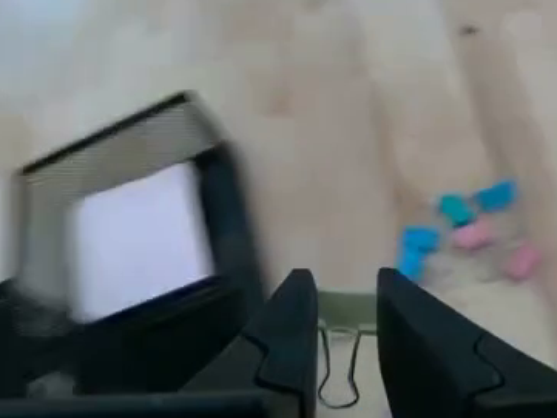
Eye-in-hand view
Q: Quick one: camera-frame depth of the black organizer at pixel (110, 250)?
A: The depth is 25.2 cm.
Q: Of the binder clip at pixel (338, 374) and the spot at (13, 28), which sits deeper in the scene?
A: The spot at (13, 28), it's more distant.
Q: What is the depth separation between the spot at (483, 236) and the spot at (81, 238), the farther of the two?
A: Around 5.9 cm, I think.
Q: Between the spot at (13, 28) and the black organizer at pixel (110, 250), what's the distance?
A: Estimated: 29.1 cm.
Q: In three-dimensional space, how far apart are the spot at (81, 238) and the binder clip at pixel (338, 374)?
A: Around 15.0 cm.
